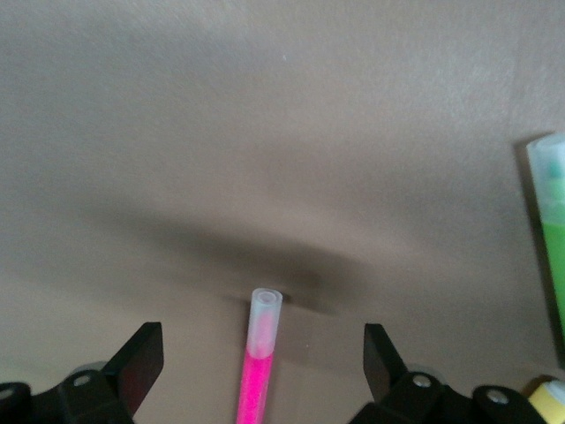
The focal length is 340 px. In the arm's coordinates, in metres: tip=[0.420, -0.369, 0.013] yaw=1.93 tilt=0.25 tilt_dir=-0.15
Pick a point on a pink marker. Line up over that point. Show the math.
Pink marker: at (266, 299)
Where the gripper would land: (269, 323)
Gap right in the image ≈ -0.001 m
Gap up in the image ≈ 0.013 m
Image right, in the arm's axes = (cos(yaw), sin(yaw)) = (cos(1.93), sin(1.93)) = (-0.352, 0.936)
Image up, in the arm's axes = (-sin(yaw), cos(yaw)) = (-0.936, -0.352)
Move = gap right × image right + gap up × image up = -0.001 × (-0.352, 0.936) + 0.013 × (-0.936, -0.352) = (-0.012, -0.006) m
New position = tip + move = (0.420, -0.369) + (-0.012, -0.006) = (0.408, -0.375) m
Distance to move = √((-0.012)² + (-0.006)²) = 0.013 m
Lined up before moving (within 0.02 m)? 0.013 < 0.02, so yes
